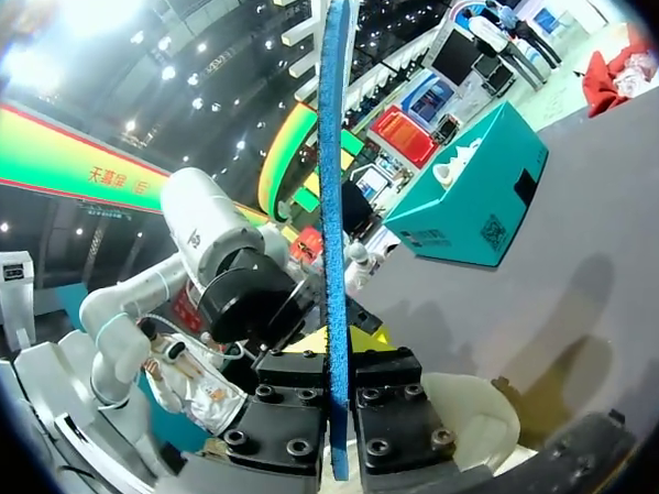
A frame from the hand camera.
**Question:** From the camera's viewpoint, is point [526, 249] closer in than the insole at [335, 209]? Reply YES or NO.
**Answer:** NO.

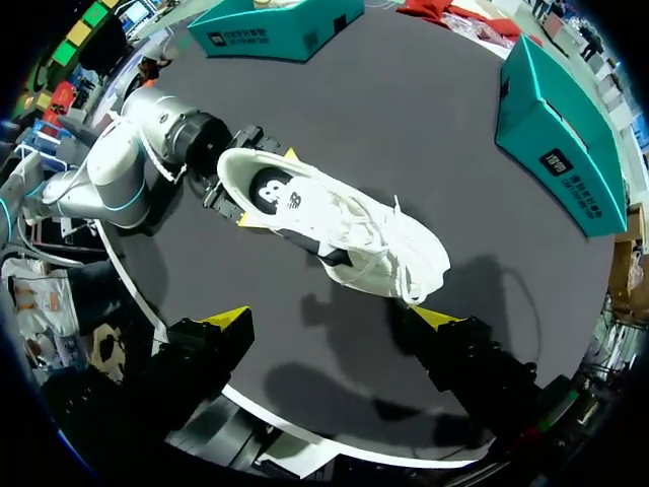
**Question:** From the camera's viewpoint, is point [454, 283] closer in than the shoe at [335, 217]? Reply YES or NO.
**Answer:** NO.

